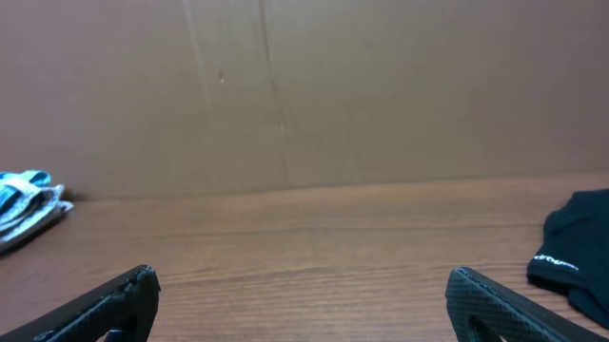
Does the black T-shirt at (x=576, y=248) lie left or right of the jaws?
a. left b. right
b.
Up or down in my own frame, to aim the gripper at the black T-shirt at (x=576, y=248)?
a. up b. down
b.
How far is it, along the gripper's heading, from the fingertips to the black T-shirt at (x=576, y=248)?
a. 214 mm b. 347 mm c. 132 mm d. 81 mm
a.
